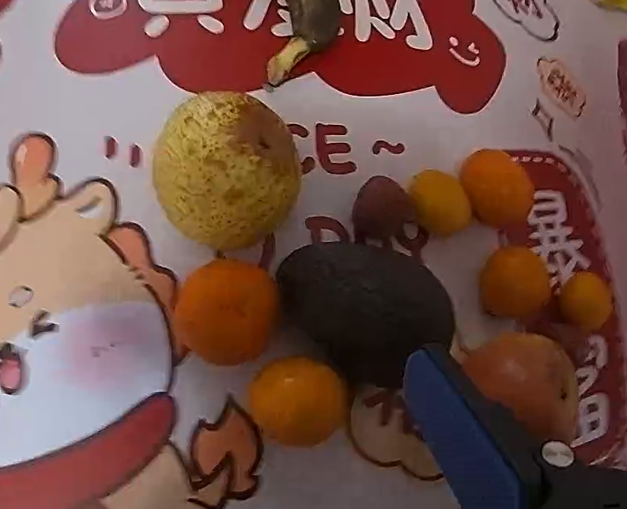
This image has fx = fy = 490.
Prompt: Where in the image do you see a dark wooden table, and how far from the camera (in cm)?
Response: No dark wooden table visible

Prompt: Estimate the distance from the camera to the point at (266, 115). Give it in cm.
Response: Around 21.0cm

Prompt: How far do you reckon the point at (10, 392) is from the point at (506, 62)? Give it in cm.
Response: Around 38.5cm

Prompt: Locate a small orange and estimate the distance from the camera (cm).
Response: (296, 401), 18.7cm

